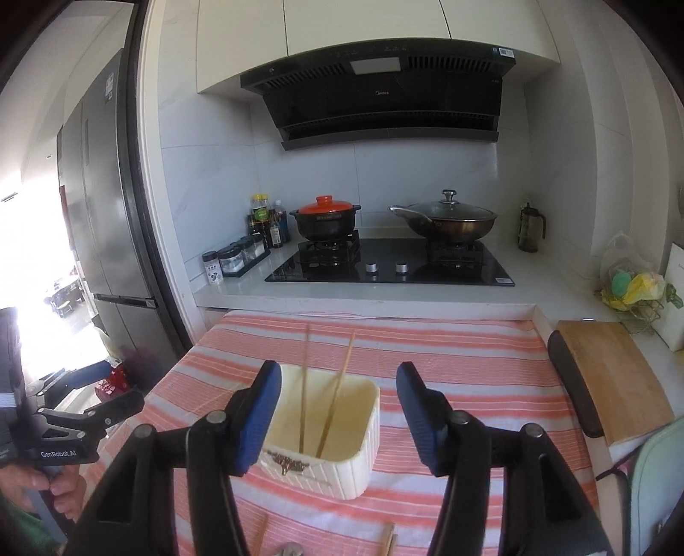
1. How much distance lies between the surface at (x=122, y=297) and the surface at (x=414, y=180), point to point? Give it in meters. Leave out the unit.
1.376
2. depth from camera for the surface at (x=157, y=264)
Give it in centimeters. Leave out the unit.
69.0
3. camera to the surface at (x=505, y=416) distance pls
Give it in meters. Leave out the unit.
0.334
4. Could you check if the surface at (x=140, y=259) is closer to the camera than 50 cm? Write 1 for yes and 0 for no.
0
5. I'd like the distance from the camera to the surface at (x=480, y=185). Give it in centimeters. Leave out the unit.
91.0
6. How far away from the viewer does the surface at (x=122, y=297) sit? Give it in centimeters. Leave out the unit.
88.8
